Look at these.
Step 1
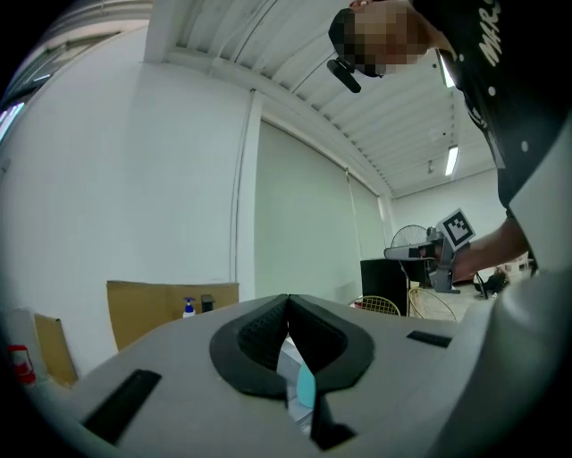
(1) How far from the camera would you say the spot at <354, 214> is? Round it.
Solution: 2.0 meters
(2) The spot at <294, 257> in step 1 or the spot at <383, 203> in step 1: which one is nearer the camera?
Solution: the spot at <294, 257> in step 1
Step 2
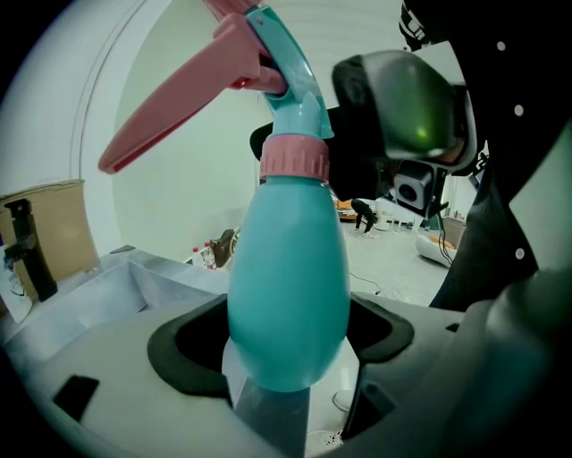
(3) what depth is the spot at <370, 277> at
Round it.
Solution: 1.6 meters
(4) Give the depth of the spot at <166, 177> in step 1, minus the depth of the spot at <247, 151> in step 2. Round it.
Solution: -1.0 meters
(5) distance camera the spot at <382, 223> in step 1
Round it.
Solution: 3.1 meters
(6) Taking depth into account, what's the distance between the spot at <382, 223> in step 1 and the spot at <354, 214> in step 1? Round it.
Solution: 1.8 meters
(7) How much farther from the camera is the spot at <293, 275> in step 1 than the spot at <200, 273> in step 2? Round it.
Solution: 0.9 meters
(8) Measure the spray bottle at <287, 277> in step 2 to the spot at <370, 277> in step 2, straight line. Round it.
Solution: 2.1 meters
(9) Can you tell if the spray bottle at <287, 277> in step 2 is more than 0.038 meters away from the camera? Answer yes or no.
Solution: yes
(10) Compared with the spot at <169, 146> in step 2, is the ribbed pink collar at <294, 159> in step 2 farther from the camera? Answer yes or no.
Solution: no
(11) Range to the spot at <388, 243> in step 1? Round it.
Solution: 3.0 meters
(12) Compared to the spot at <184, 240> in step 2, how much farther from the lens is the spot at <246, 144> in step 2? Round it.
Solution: 0.7 meters
